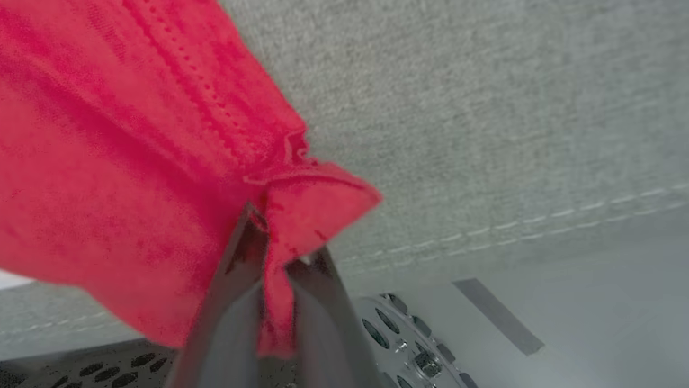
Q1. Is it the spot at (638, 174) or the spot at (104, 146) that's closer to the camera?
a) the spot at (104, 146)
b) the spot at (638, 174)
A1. a

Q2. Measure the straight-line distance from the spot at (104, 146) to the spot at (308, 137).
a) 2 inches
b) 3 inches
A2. a

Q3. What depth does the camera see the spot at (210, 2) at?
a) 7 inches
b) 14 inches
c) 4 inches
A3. c

